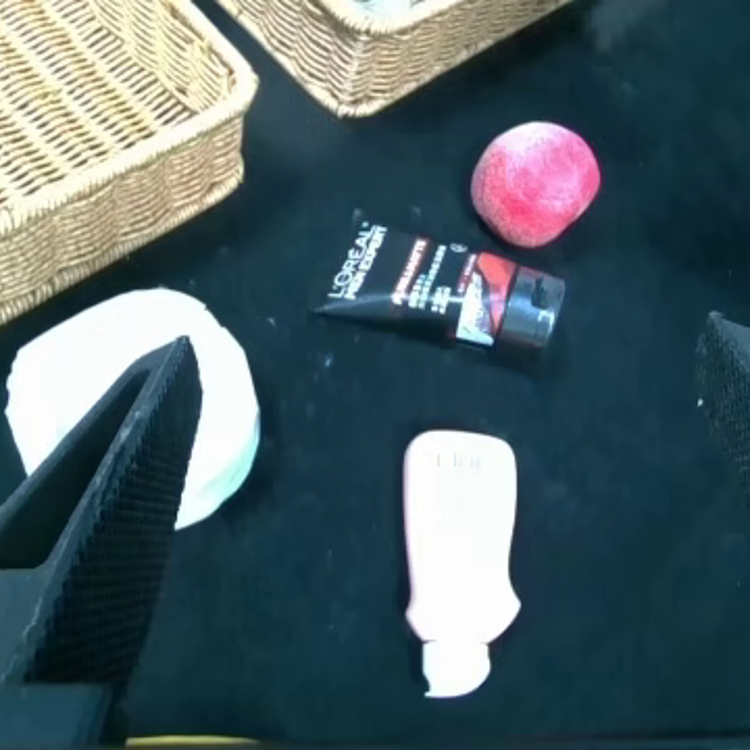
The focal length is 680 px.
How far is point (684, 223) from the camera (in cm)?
46.9
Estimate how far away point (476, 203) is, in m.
0.41
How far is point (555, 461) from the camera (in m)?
0.36
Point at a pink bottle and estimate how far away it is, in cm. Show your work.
Position in the image: (457, 546)
Edges: (459, 431), (463, 694)
Apparent size = sqrt((463 - 459)^2 + (694 - 431)^2) = 263 px
Actual size ≈ 11.4 cm
Depth = focal length * actual size / apparent size = 680 * 11.4 / 263 = 29.5 cm
